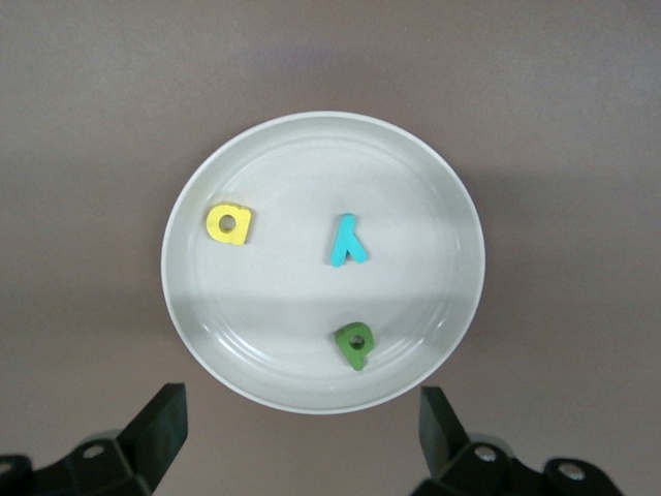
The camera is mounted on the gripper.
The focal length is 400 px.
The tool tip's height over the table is 117mm.
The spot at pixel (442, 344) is 21mm above the table.
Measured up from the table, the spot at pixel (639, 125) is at 0mm.
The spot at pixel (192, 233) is 18mm above the table.
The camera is 256mm above the table.
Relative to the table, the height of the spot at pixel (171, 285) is 25mm.
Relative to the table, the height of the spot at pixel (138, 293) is 0mm.
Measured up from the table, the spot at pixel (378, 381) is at 15mm.
